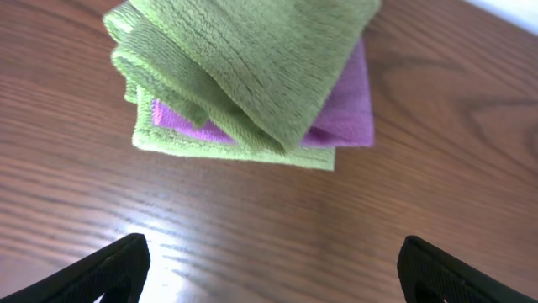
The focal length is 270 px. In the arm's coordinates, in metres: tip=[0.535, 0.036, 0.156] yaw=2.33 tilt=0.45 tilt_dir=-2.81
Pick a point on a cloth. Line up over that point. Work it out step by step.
Cloth: at (342, 126)
Where the gripper would land: (235, 180)
Error right in the picture ≈ 0.072 m
Error up in the picture ≈ 0.048 m
Picture right, in the arm's axes = (cos(yaw), sin(yaw)) = (cos(2.33), sin(2.33)) = (-0.688, 0.725)
Picture up, in the arm's axes = (-sin(yaw), cos(yaw)) = (-0.725, -0.688)
Move = error right × picture right + error up × picture up = 0.072 × (-0.688, 0.725) + 0.048 × (-0.725, -0.688) = (-0.084, 0.019) m
Target = tip + move = (0.535, 0.036) + (-0.084, 0.019) = (0.451, 0.055) m
Distance to move = √((-0.084)² + 0.019²) = 0.086 m
Lined up before moving (within 0.02 m)? 0.086 ≥ 0.02, so no
